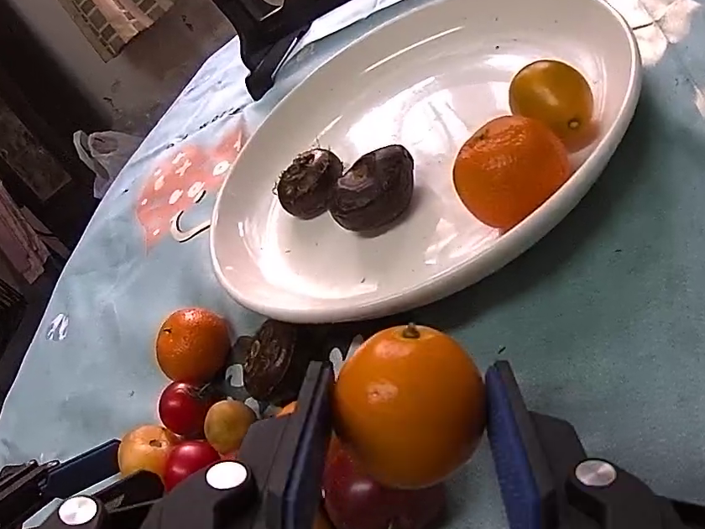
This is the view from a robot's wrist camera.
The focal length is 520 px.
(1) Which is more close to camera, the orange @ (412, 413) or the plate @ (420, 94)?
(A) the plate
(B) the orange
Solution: B
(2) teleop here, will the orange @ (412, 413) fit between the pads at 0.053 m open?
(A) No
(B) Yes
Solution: B
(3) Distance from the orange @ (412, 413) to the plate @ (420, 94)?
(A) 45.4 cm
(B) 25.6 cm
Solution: B
